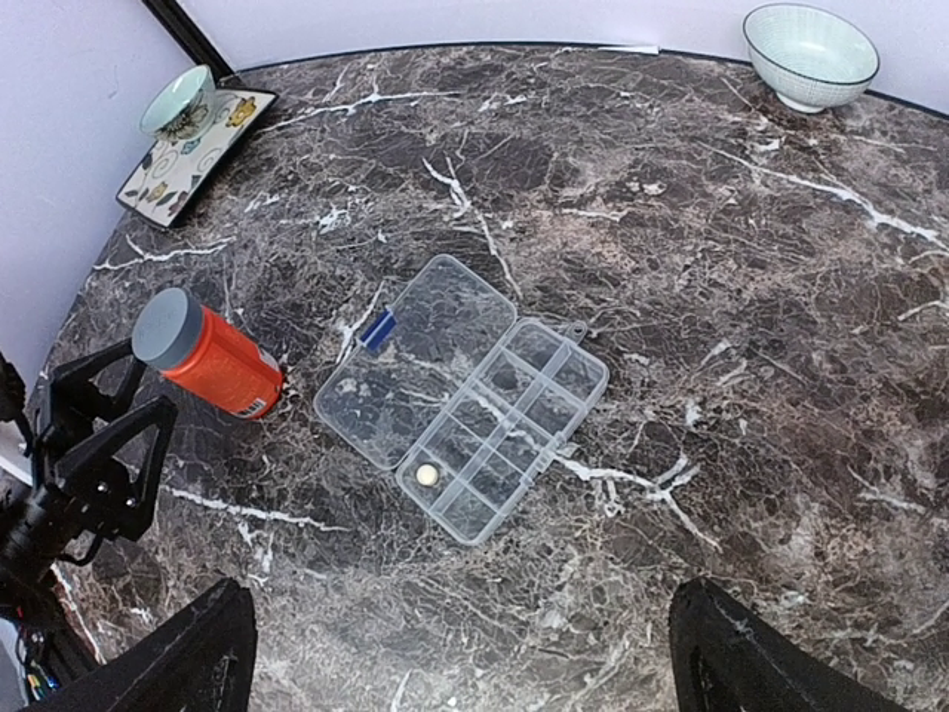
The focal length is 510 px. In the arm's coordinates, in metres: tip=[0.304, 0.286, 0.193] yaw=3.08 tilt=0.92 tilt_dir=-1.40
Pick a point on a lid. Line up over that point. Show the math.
Lid: at (420, 352)
Going straight down, the gripper lands at: (563, 590)
Gap right in the picture ≈ -0.085 m
Gap up in the picture ≈ 0.154 m
Picture right, in the arm's axes = (cos(yaw), sin(yaw)) = (cos(3.08), sin(3.08)) = (-0.998, 0.062)
Picture up, in the arm's axes = (-sin(yaw), cos(yaw)) = (-0.062, -0.998)
Move = gap right * picture right + gap up * picture up = -0.085 * (-0.998, 0.062) + 0.154 * (-0.062, -0.998) = (0.075, -0.159) m
New position = tip + move = (0.304, 0.286) + (0.075, -0.159) = (0.379, 0.127) m
Length of the move = sqrt(0.075^2 + (-0.159)^2) = 0.176 m
Already lined up (within 0.02 m)? 0.176 >= 0.02, so no
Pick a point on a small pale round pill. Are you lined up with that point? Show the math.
Small pale round pill: at (426, 473)
Going straight down, the gripper lands at: (563, 590)
Gap right in the picture ≈ -0.078 m
Gap up in the picture ≈ 0.071 m
Picture right, in the arm's axes = (cos(yaw), sin(yaw)) = (cos(3.08), sin(3.08)) = (-0.998, 0.062)
Picture up, in the arm's axes = (-sin(yaw), cos(yaw)) = (-0.062, -0.998)
Move = gap right * picture right + gap up * picture up = -0.078 * (-0.998, 0.062) + 0.071 * (-0.062, -0.998) = (0.073, -0.076) m
New position = tip + move = (0.304, 0.286) + (0.073, -0.076) = (0.377, 0.210) m
Length of the move = sqrt(0.073^2 + (-0.076)^2) = 0.105 m
Lined up (within 0.02 m)? 0.105 >= 0.02, so no
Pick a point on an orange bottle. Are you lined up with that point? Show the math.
Orange bottle: at (199, 352)
Going straight down, the gripper lands at: (563, 590)
Gap right in the picture ≈ -0.196 m
Gap up in the picture ≈ 0.131 m
Picture right, in the arm's axes = (cos(yaw), sin(yaw)) = (cos(3.08), sin(3.08)) = (-0.998, 0.062)
Picture up, in the arm's axes = (-sin(yaw), cos(yaw)) = (-0.062, -0.998)
Move = gap right * picture right + gap up * picture up = -0.196 * (-0.998, 0.062) + 0.131 * (-0.062, -0.998) = (0.187, -0.143) m
New position = tip + move = (0.304, 0.286) + (0.187, -0.143) = (0.491, 0.143) m
Length of the move = sqrt(0.187^2 + (-0.143)^2) = 0.235 m
Lined up (within 0.02 m)? 0.235 >= 0.02, so no
